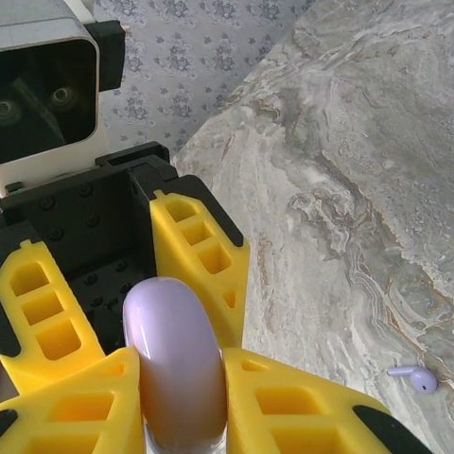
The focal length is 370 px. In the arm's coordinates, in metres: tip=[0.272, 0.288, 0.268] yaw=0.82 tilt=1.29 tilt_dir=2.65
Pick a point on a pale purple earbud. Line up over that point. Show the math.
Pale purple earbud: at (423, 380)
Where the gripper would land: (184, 367)
Gap right in the image ≈ 0.013 m
Gap up in the image ≈ 0.058 m (measured parallel to the ground, though from here the point appears below the landing spot)
Image right, in the arm's axes = (cos(yaw), sin(yaw)) = (cos(0.82), sin(0.82)) = (0.682, 0.731)
Image up, in the arm's axes = (-sin(yaw), cos(yaw)) = (-0.731, 0.682)
Move = gap right × image right + gap up × image up = 0.013 × (0.682, 0.731) + 0.058 × (-0.731, 0.682) = (-0.034, 0.049) m
Target = tip + move = (0.272, 0.288) + (-0.034, 0.049) = (0.238, 0.337) m
Distance to move = √((-0.034)² + 0.049²) = 0.060 m
Lined up to begin with (within 0.02 m)? 0.060 ≥ 0.02, so no
